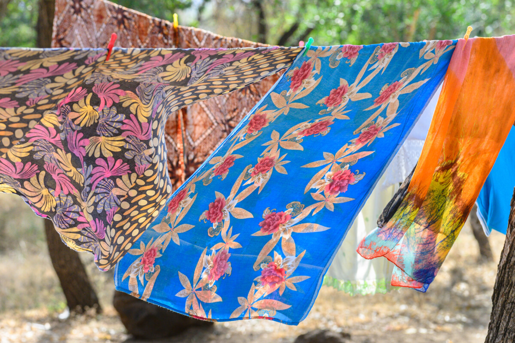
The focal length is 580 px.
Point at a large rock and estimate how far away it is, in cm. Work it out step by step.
Pixel: (151, 318)
Edges: (115, 308), (210, 325)
Apparent size = √((210 - 115)² + (325 - 308)²) = 97 px
Actual size ≈ 55.0 cm
Distance = focal length · actual size / apparent size = 580 · 55.0 / 97 = 328.9 cm
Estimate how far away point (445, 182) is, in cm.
171.9
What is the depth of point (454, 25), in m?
4.312
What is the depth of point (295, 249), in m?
1.705
